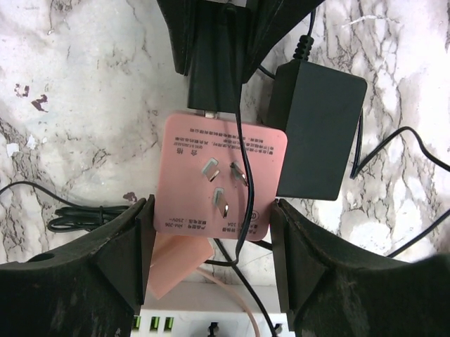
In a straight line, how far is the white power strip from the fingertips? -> roughly 9.0 centimeters
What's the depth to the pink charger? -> roughly 13.4 centimeters
